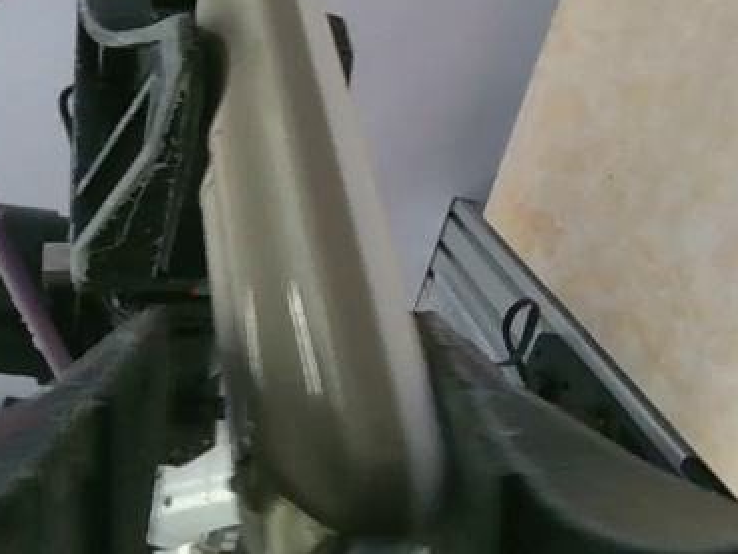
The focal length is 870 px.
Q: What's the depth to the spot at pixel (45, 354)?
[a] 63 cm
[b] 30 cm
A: b
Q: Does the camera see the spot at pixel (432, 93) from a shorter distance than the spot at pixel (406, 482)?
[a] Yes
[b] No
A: b
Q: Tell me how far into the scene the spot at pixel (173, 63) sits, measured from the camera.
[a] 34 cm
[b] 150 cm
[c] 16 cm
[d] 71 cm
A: c
